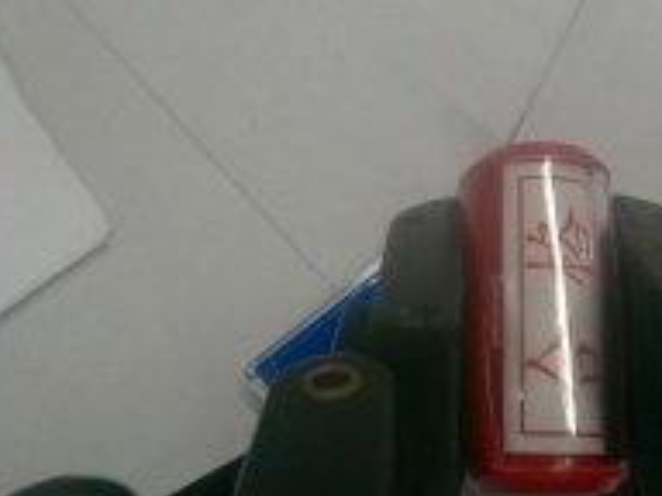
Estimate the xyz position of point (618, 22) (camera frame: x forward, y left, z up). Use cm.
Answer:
(24.0, -9.8, 7.7)

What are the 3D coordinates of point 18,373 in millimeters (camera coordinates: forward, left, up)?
(212, 79, -32)

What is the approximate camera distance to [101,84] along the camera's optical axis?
251 mm

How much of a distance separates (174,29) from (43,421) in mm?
129

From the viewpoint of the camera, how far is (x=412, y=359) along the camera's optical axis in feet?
0.23

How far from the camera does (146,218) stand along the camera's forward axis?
0.23 metres

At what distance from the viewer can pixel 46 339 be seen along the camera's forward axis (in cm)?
21.5

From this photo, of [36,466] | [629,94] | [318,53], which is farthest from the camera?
[318,53]

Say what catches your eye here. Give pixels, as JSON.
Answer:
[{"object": "red cylindrical stamp", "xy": [549, 308]}]

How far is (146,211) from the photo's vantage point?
22.9 cm

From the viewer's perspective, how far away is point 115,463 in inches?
7.85

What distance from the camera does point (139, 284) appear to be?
0.22 metres

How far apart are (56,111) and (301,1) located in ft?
0.28

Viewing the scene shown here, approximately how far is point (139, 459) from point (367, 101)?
120mm

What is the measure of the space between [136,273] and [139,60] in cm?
7.5

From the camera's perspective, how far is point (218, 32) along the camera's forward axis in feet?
0.84

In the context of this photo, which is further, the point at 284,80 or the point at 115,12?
the point at 115,12

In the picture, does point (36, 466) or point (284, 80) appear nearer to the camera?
point (36, 466)
